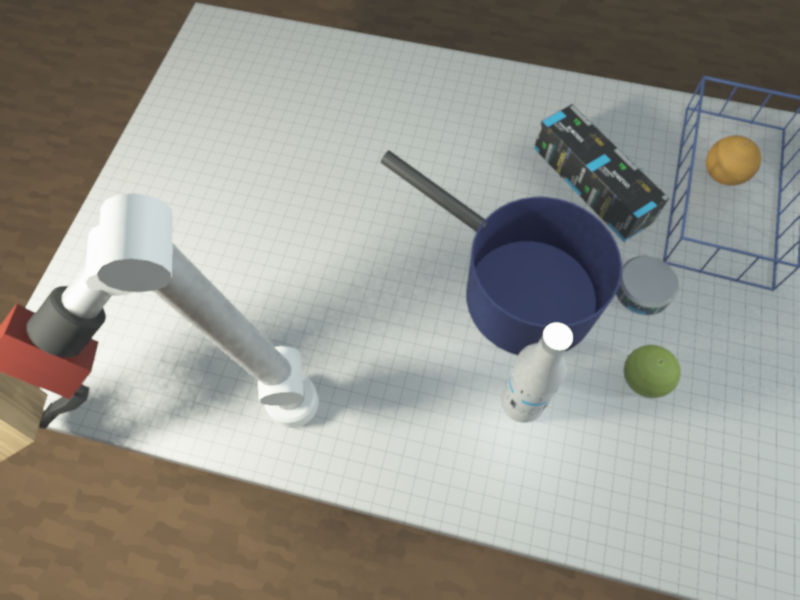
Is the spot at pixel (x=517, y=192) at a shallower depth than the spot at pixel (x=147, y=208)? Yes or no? No.
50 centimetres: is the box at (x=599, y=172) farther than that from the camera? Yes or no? Yes.
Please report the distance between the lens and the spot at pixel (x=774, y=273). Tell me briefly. 99.7 centimetres, roughly.
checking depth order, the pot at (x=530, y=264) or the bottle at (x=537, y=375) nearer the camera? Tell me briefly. The bottle is in front.
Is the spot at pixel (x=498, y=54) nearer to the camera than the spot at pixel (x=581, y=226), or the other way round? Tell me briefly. It's the spot at pixel (x=581, y=226).
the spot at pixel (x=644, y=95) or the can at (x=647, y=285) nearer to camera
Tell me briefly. It looks like the can at (x=647, y=285) is nearer.
